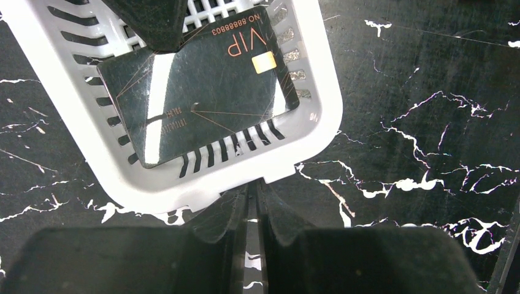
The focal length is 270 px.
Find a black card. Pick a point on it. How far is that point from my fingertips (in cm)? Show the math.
Where the fingertips would meet: at (250, 181), depth ≈ 14.9 cm
Black card: at (192, 95), depth ≈ 13.0 cm
Forward = object depth − fingertip depth = 13.0 − 14.9 = -1.9 cm
Right of the fingertips ≈ -2.9 cm
Down from the fingertips ≈ -4.4 cm
Distance = √(forward² + right² + down²) = √((-1.9)² + (-2.9)² + (-4.4)²) = 5.6 cm
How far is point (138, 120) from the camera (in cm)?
12.8
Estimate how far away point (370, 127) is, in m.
0.16
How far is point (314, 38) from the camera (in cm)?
10.8
